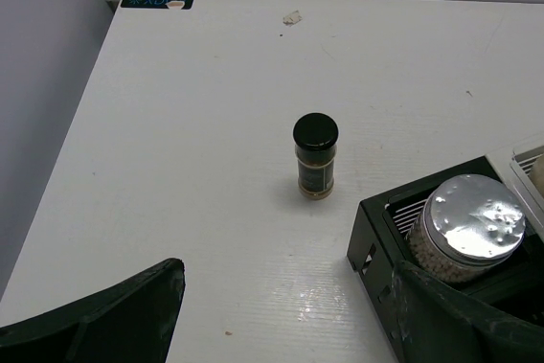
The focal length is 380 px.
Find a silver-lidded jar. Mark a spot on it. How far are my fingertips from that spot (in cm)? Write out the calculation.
Where the fingertips would meet: at (285, 268), depth ≈ 14.9 cm
Silver-lidded jar: at (469, 227), depth ≈ 22.1 cm
Ahead = object depth − fingertip depth = 22.1 − 14.9 = 7.2 cm
Right of the fingertips ≈ 10.6 cm
Down from the fingertips ≈ -1.6 cm
Straight-line distance = √(ahead² + right² + down²) = √(7.2² + 10.6² + (-1.6)²) = 12.9 cm
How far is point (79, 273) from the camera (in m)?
0.406
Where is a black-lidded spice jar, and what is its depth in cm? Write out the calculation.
Location: (316, 130)
Opposite edges: (297, 156), (334, 156)
Size in the image = 334 − 297 = 37 px
True size ≈ 3.5 cm
Depth = focal length × true size ÷ size in the image = 380 × 3.5 ÷ 37 = 35.9 cm
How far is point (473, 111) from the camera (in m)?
0.463
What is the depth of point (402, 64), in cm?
49.6
